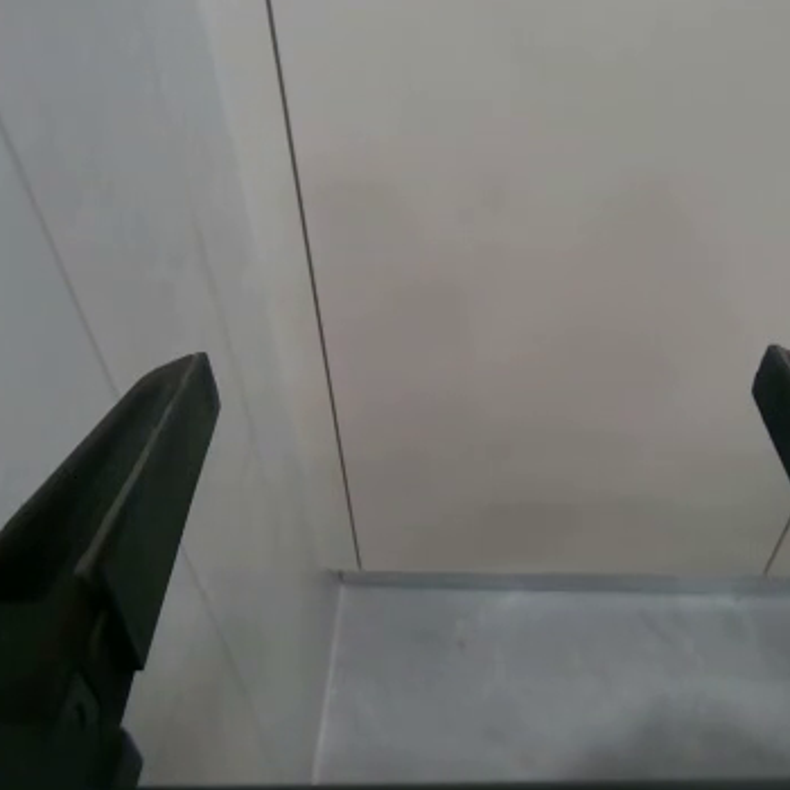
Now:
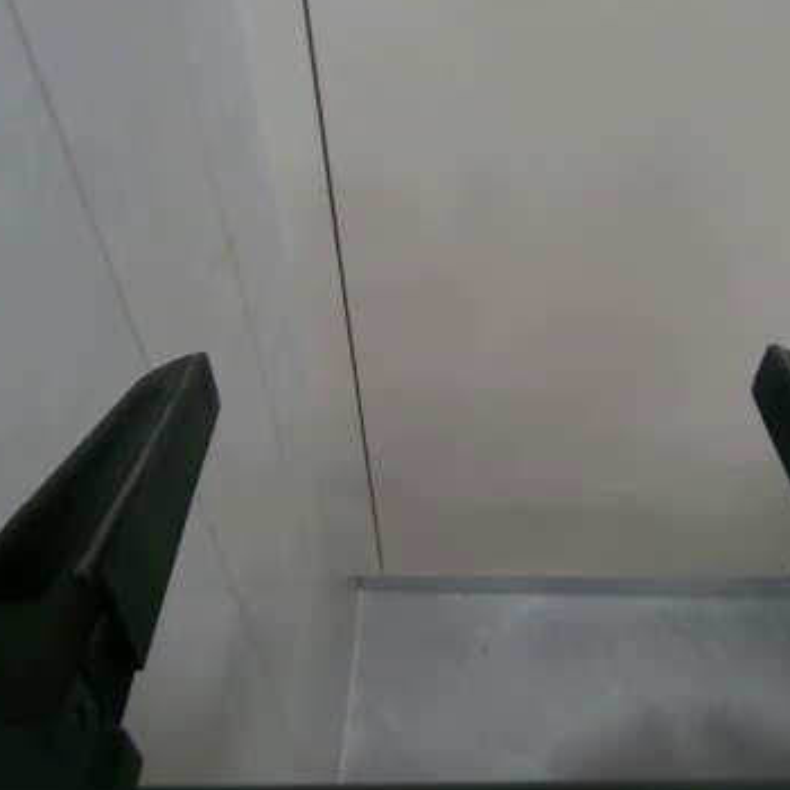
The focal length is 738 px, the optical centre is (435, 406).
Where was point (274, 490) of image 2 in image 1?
[245, 487]
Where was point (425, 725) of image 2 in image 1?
[403, 721]
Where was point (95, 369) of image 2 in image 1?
[50, 366]
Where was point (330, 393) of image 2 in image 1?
[306, 394]
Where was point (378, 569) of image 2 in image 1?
[355, 565]
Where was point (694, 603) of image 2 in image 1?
[671, 603]
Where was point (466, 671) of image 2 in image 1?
[444, 668]
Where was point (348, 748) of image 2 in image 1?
[327, 743]
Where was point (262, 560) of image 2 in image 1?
[232, 555]
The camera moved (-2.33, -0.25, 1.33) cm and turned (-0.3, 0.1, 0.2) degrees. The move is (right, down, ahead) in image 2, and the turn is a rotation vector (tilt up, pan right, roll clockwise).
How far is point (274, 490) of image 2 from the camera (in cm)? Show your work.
Match in image 1: (245, 487)
Lens distortion: small
Corrected for the turn = (245, 487) rotated by (0.3, -0.1, -0.2) degrees = (244, 484)
Parallax in x = 244 - 274 = -30 px
Pixels from centre = 244 - 435 = -191 px
Depth = (focal length · move right - pixels from centre · move ahead) / parallax = (738 · (-2.33) - (-191) · 1.33) / (-30) = (-1719.54 - (-254.03)) / (-30) = -1465.51 / (-30) = 48.9 cm
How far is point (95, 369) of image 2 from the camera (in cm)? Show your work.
Match in image 1: (50, 366)
Lens distortion: small
Corrected for the turn = (50, 366) rotated by (0.3, -0.1, -0.2) degrees = (48, 363)
Parallax in x = 48 - 95 = -47 px
Pixels from centre = 48 - 435 = -387 px
Depth = (focal length · move right - pixels from centre · move ahead) / parallax = (738 · (-2.33) - (-387) · 1.33) / (-47) = (-1719.54 - (-514.71)) / (-47) = -1204.83 / (-47) = 25.6 cm
